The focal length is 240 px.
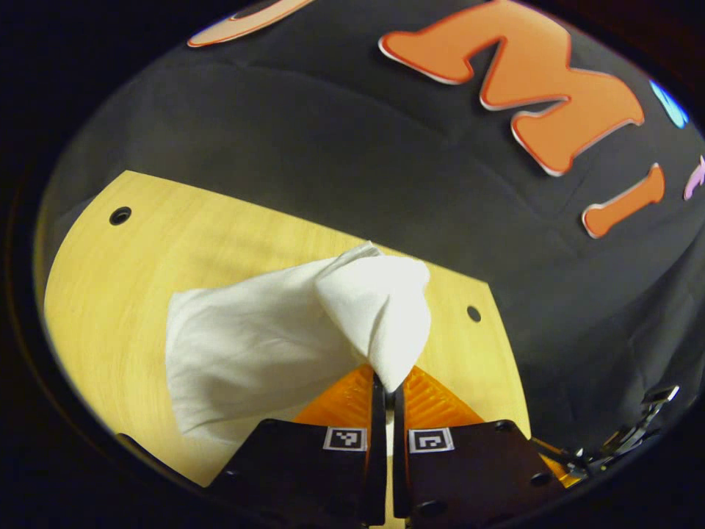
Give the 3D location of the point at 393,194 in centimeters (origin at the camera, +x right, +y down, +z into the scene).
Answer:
(7.5, -15.2, 42.2)

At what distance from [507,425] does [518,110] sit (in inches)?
15.47

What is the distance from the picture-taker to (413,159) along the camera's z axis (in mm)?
339

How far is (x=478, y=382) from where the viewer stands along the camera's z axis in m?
0.427

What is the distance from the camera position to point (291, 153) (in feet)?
1.216

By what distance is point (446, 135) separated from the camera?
283mm

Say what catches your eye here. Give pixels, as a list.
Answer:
- table (139, 264)
- white trousers (264, 345)

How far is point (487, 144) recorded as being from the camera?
0.271 metres

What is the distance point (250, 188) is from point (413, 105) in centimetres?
37.4

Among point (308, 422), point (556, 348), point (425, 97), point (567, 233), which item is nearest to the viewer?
point (308, 422)

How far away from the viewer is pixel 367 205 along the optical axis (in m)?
0.467

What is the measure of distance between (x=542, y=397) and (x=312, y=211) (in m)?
1.128

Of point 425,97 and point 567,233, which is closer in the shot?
point 425,97

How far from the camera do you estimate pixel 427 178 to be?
36.8 centimetres

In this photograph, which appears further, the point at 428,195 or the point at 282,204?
the point at 282,204

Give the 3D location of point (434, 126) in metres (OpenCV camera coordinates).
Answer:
(0.110, -0.233, 0.274)

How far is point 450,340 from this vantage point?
1.586 ft

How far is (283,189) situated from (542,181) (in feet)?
1.641
